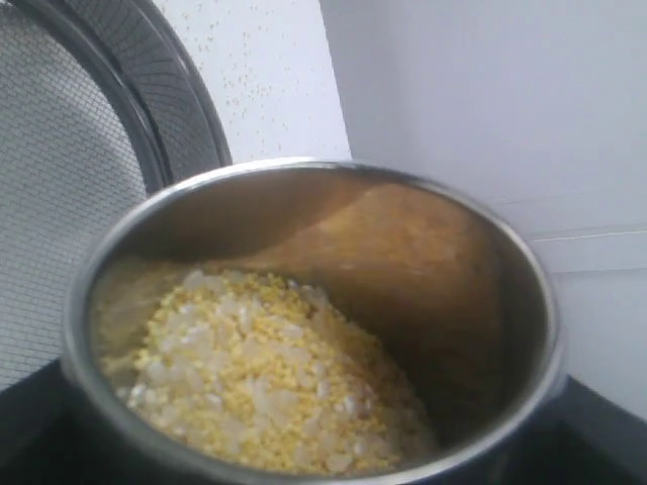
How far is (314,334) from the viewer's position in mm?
98

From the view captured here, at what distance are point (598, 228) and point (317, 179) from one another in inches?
30.00

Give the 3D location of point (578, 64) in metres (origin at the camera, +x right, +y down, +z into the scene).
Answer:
(0.365, -0.223, 0.716)

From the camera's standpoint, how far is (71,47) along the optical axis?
0.214 meters

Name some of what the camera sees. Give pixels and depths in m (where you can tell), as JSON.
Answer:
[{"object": "small steel cup", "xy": [404, 254], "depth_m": 0.113}, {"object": "grains", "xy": [264, 369]}]

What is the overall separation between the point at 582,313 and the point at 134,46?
782 mm

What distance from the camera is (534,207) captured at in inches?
30.93

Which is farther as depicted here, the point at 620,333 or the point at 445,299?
the point at 620,333

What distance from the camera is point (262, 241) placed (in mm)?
114

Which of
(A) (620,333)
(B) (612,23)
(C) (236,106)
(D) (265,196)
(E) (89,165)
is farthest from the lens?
(A) (620,333)

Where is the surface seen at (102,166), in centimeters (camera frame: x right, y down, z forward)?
(-10.1, -2.5, 23.1)

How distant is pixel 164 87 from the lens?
0.220m

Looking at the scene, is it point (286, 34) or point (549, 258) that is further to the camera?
point (549, 258)

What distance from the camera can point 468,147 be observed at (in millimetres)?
812

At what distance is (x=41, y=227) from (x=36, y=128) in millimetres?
41

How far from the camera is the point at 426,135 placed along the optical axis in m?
0.841

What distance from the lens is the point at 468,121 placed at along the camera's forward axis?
2.638 feet

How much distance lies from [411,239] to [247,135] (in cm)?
24.2
